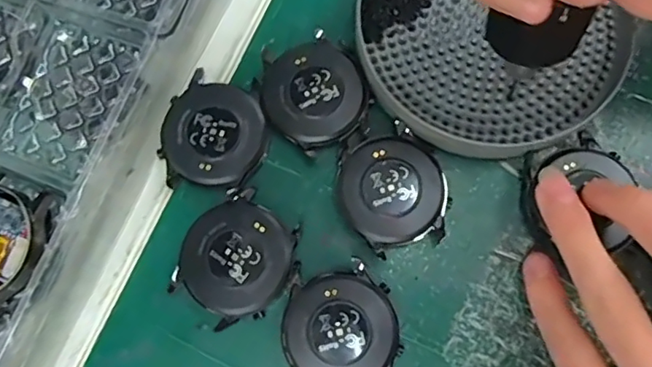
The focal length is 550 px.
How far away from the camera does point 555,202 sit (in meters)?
0.21

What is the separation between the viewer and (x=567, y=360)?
189 mm

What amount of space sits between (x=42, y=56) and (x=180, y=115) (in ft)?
0.23

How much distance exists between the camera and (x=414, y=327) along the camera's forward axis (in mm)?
222

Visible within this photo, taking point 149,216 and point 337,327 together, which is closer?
point 337,327

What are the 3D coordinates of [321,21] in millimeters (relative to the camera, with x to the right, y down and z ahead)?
(-2, -74, 251)

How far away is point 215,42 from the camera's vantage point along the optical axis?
0.797ft

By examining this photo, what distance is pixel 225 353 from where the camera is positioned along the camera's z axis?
221mm

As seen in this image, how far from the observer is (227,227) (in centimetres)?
22.2

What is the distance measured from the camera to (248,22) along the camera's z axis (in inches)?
9.89

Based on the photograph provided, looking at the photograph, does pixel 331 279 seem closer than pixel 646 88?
Yes

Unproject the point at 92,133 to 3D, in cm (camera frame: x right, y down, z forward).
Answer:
(-9.7, -2.1, 22.7)

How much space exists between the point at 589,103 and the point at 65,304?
0.761ft

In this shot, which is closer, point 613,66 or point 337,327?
point 337,327

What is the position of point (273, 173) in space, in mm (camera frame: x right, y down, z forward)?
(-23, -4, 237)

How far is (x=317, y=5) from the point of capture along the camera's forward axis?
25.3 cm

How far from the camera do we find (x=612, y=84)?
233 millimetres

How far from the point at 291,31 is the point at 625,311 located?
175mm

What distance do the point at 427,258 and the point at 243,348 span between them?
8.3cm

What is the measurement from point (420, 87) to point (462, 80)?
0.02m
